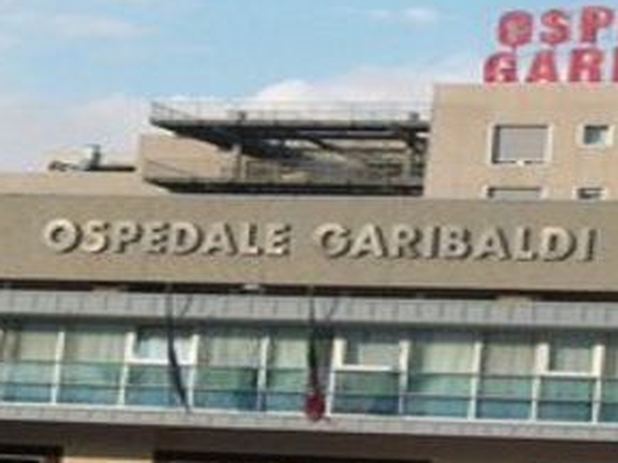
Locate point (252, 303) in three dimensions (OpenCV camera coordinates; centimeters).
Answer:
(-130, 165, 5609)

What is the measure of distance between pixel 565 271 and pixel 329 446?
7.39 metres

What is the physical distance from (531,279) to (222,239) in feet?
25.4

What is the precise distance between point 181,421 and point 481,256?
8.80 m

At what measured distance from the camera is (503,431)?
54.1 m

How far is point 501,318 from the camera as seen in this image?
54.7 meters

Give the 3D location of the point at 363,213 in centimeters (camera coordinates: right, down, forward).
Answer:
(135, -45, 6062)

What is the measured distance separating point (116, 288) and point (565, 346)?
12.6m

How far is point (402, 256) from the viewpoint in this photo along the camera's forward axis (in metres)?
60.1

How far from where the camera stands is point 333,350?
5589cm

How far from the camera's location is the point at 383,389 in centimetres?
5533

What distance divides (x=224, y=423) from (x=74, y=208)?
29.8 ft

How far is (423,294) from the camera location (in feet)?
197

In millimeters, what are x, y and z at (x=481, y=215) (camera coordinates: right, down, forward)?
(4210, -391, 59807)

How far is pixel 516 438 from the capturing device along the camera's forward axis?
54252mm

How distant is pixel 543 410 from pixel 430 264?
6.77 meters

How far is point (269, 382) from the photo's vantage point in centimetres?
5597

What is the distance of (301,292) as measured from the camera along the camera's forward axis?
6034 cm
